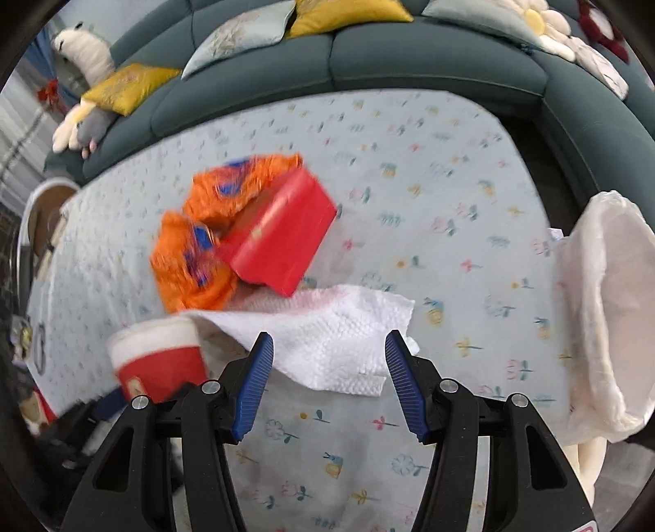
Between the surface at column 206, row 242 and the surface at column 165, row 366, the one that lies farther from the camera is the surface at column 206, row 242.
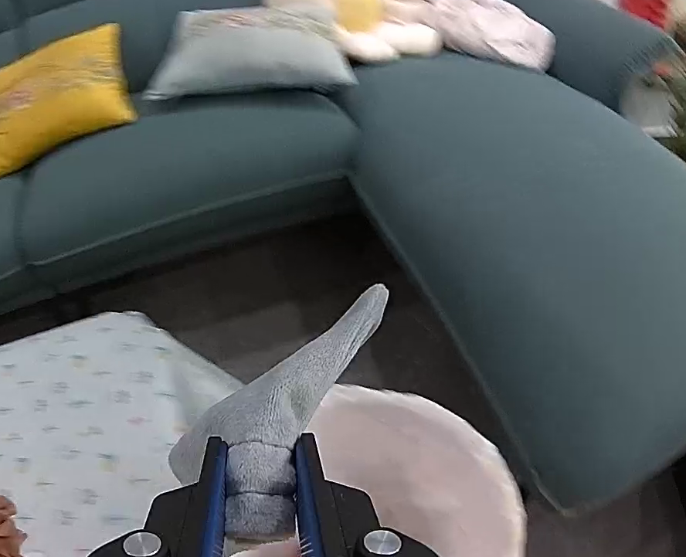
Between the surface at column 361, row 48 and the surface at column 62, row 408, the one that lies farther from the camera is the surface at column 361, row 48.
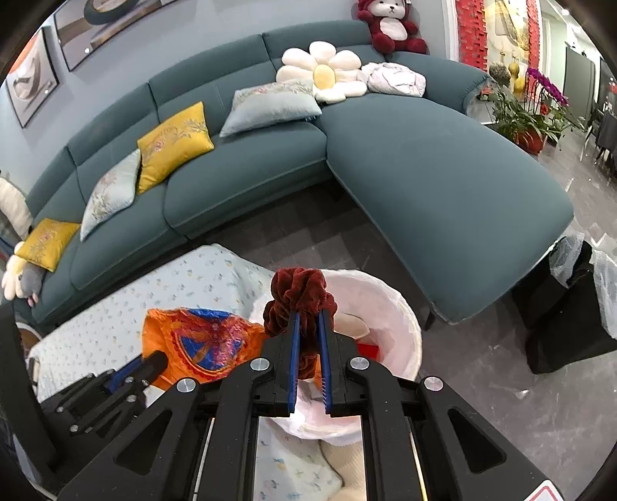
Between the surface at column 420, row 435 and the surface at column 108, row 249, the one that lies farther from the camera is the surface at column 108, row 249.
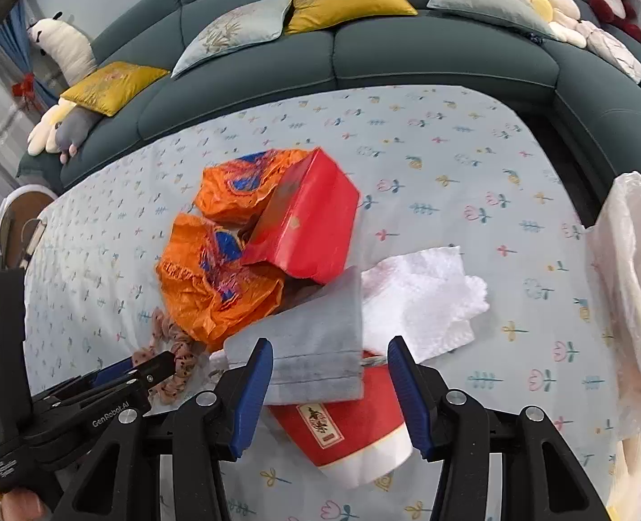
Between the surface at column 494, row 342 and the surface at column 374, row 388, the one that lies farther from the camera is the surface at column 494, row 342.
